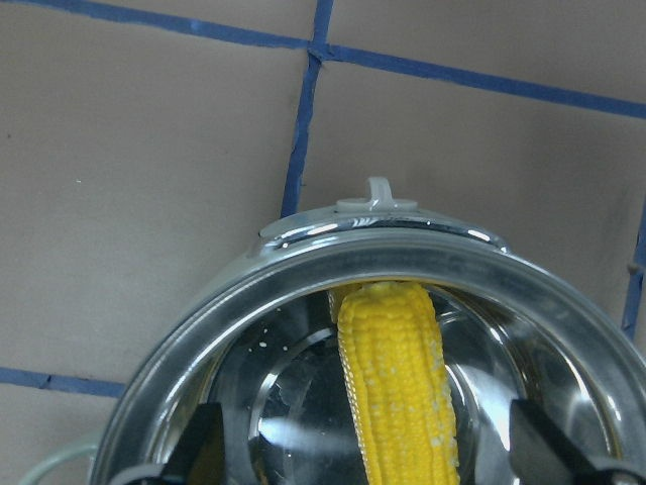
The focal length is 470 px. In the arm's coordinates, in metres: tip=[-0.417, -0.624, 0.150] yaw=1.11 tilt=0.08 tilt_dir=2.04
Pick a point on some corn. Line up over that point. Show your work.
Corn: pixel (389, 330)
Going straight down, the gripper lands at: (346, 361)
Offset right in the picture ≈ 0.020 m
Offset up in the picture ≈ 0.014 m
Picture right, in the arm's axes = (cos(yaw), sin(yaw)) = (cos(1.11), sin(1.11)) = (0.445, 0.896)
Picture up, in the arm's axes = (-sin(yaw), cos(yaw)) = (-0.896, 0.445)
Move = offset right · picture right + offset up · picture up = 0.020 · (0.445, 0.896) + 0.014 · (-0.896, 0.445) = (-0.004, 0.024) m
Target = tip + move = (-0.417, -0.624) + (-0.004, 0.024) = (-0.421, -0.600) m
Distance to move = √((-0.004)² + 0.024²) = 0.024 m
Lined up before moving (within 0.02 m)? 0.024 ≥ 0.02, so no
